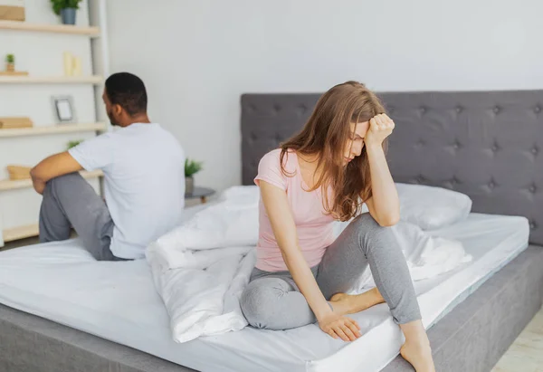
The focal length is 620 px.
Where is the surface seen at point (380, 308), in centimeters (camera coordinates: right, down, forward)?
(31, 35, 178)

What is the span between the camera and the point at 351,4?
3311 mm

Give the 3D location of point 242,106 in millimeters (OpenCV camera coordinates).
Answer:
(-177, -479, 3721)

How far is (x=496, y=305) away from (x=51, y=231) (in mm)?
1809

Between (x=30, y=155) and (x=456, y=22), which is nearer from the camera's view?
(x=456, y=22)

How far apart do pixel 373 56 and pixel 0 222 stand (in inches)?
101

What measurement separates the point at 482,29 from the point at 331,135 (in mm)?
1640

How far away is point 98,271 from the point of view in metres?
2.23

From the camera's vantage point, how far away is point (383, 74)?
10.7ft

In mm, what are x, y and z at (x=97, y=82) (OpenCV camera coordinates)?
(-1282, -759, 4551)

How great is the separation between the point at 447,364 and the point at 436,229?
1.02m

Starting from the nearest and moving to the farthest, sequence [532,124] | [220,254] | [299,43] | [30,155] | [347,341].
[347,341], [220,254], [532,124], [299,43], [30,155]

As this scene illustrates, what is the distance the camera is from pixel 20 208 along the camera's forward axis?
4.30 m

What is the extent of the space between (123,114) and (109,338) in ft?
3.46

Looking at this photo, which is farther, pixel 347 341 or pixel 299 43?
pixel 299 43

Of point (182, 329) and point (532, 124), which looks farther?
point (532, 124)

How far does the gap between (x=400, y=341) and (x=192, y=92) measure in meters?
2.77

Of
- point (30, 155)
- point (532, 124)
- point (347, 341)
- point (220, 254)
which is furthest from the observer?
point (30, 155)

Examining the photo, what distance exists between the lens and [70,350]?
1.82 metres

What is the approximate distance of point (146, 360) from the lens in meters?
1.69

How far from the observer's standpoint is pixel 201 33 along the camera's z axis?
13.1 feet

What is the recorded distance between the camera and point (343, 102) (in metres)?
1.67

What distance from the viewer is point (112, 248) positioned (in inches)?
94.8
